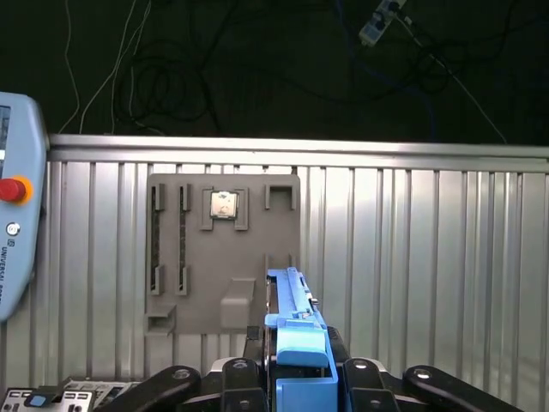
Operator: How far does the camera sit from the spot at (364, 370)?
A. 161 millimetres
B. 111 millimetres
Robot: B.
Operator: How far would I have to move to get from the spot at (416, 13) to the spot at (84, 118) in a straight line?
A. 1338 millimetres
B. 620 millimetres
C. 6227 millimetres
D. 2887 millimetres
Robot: A.
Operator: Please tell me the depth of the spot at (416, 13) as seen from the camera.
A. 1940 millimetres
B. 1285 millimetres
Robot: B.
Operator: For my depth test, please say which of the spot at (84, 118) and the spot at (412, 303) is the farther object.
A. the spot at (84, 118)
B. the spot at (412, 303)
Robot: A.
